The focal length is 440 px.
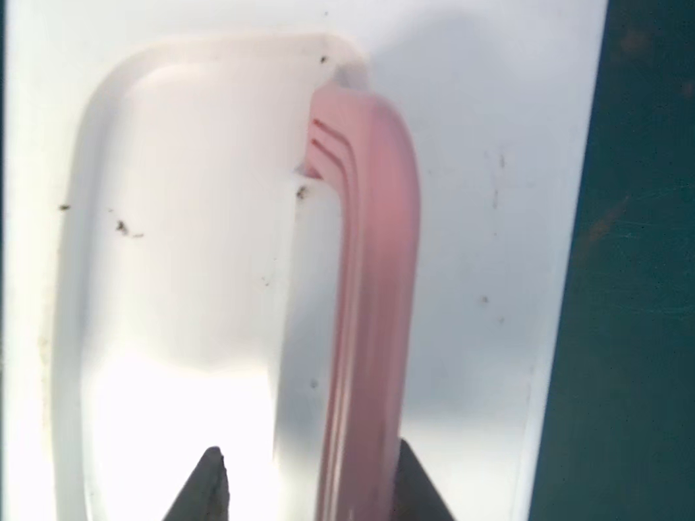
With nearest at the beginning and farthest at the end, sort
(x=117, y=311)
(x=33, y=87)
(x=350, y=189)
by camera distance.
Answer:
(x=350, y=189) → (x=33, y=87) → (x=117, y=311)

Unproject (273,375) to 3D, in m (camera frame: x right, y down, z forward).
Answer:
(-0.022, 0.031, 0.131)

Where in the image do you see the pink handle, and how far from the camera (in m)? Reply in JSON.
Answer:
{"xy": [373, 261], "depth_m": 0.060}

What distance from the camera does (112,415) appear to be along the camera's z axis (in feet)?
0.43

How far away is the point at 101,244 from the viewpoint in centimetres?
11.3

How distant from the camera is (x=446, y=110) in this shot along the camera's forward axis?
11.3cm

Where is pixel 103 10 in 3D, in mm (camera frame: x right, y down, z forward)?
(-59, -56, 96)

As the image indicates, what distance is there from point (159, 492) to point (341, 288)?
0.379 ft

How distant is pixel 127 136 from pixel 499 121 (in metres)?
0.10

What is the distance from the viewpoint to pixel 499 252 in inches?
5.33

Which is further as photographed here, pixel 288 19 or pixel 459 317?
pixel 459 317

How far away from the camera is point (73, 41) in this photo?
9.6 centimetres

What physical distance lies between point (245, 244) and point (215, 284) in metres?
0.01

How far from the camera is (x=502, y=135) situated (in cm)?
12.0

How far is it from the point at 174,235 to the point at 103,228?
0.02 m

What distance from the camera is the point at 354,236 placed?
63 millimetres

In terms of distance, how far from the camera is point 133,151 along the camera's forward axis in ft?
0.35

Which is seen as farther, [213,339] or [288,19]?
[213,339]
